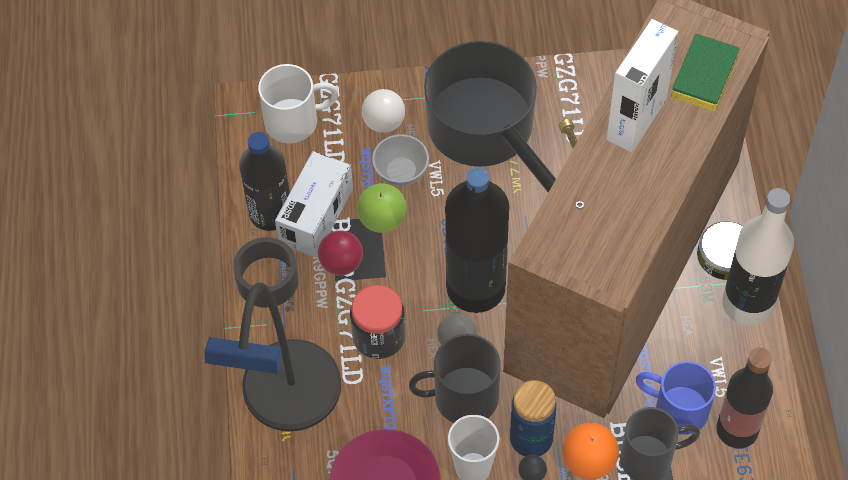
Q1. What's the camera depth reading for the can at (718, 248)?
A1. 2.75 metres from the camera.

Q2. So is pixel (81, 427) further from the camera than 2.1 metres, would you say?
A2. Yep.

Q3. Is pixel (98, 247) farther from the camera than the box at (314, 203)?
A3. Yep.

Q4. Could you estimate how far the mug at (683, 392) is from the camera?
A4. Roughly 2.67 metres.

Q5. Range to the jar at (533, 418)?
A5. It's about 2.52 metres away.

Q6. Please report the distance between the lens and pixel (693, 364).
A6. Approximately 2.61 metres.

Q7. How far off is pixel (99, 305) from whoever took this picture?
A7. About 3.45 metres.

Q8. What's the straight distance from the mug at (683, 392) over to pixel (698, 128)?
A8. Best guess: 0.40 metres.

